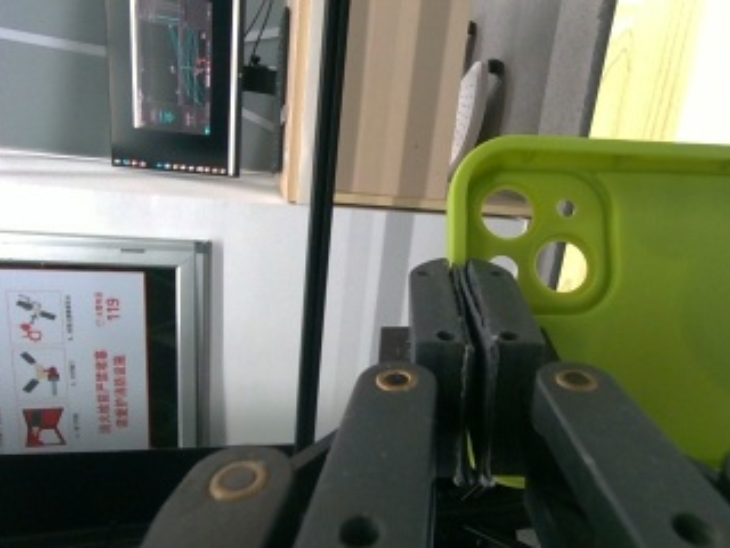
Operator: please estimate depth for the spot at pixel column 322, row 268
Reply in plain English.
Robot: The scene depth at the spot at pixel column 322, row 268 is 98.2 cm.
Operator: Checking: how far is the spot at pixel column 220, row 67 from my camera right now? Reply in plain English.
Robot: The estimated depth of the spot at pixel column 220, row 67 from the camera is 150.2 cm.
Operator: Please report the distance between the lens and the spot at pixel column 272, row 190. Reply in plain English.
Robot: The depth of the spot at pixel column 272, row 190 is 141.9 cm.
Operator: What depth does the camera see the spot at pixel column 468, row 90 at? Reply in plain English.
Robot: The z-distance from the camera to the spot at pixel column 468, row 90 is 168.7 cm.
